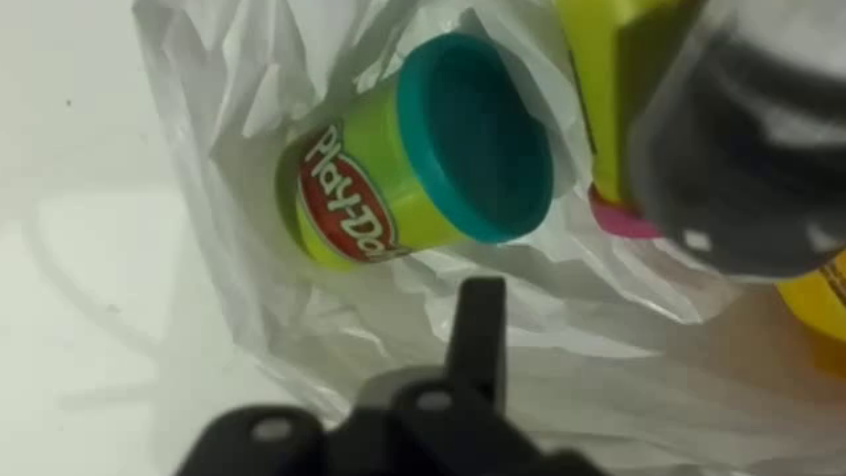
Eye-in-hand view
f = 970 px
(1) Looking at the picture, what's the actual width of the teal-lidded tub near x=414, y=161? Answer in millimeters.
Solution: It's about 40 mm across.
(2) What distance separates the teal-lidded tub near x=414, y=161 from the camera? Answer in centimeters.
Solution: 20.7 cm or so.
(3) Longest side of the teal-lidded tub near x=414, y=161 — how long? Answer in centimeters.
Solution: About 6.4 cm.
